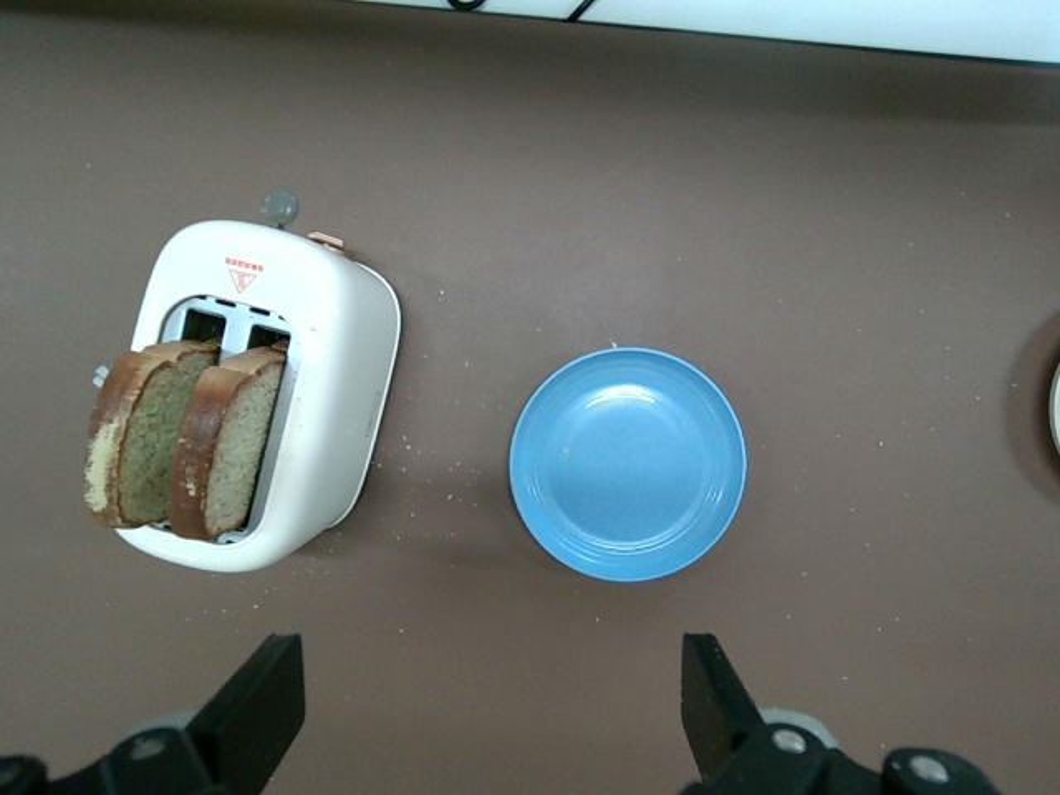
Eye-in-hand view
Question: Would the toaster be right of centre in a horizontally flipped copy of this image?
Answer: yes

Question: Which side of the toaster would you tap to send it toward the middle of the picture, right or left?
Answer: left

